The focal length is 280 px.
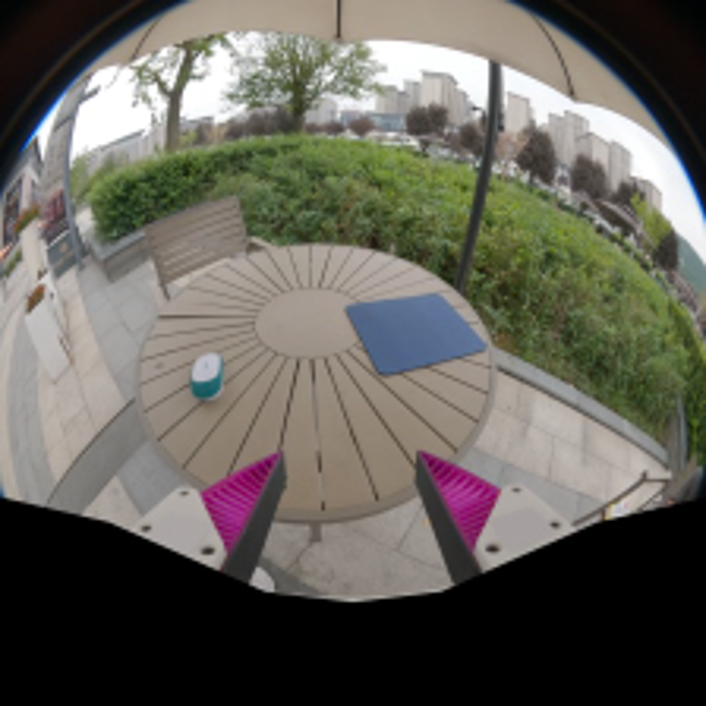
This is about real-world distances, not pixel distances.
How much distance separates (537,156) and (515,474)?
6.026ft

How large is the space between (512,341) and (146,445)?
222.7 centimetres

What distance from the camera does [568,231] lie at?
117.6cm

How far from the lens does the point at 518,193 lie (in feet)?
4.23

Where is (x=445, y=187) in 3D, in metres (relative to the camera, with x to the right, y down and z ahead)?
(0.675, -1.201, 1.673)

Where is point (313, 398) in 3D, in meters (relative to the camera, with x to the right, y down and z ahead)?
(-0.063, 0.074, 0.431)

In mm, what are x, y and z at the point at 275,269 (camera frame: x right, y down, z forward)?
(-213, -227, 715)

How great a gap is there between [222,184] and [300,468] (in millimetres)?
3059

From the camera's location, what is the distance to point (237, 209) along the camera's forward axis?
107.8 cm

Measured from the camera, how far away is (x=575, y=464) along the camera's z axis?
41.42 inches

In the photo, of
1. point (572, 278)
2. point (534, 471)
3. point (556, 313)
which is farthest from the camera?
point (556, 313)

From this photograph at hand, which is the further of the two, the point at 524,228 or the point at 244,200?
the point at 244,200

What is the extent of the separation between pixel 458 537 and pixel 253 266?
2.594ft

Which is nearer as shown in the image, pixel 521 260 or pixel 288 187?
pixel 521 260

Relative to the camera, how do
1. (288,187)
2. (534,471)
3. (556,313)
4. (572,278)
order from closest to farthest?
(534,471) < (572,278) < (556,313) < (288,187)

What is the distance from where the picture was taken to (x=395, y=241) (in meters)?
1.84

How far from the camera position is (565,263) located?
4.188 feet

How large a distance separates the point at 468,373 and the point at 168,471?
1254 millimetres

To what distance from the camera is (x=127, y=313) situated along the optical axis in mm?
1678

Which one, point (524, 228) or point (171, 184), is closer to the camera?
point (524, 228)

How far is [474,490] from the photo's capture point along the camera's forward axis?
10.4 centimetres

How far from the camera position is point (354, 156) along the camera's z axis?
199.5 cm

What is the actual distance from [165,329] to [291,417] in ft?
1.26
